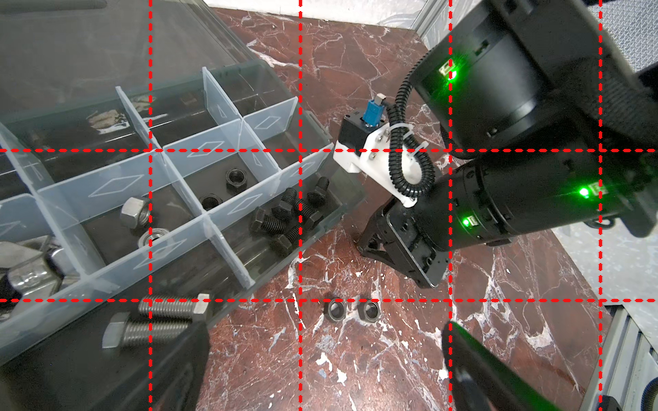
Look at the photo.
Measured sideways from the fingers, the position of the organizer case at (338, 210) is 1.3 centimeters to the right.
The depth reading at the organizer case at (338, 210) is 23.3 centimeters.
